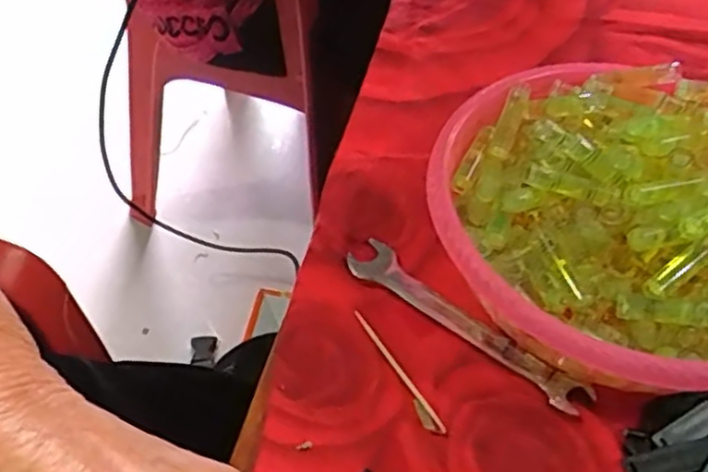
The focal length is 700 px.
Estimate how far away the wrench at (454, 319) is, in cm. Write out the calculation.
Opposite edges: (345, 257), (577, 412)
Actual size across the line of sight: about 12.2 cm
Apparent size = sqrt((577 - 345)^2 + (412 - 257)^2) = 279 px
Distance from the camera = focal length * actual size / apparent size = 700 * 12.2 / 279 = 30.6 cm
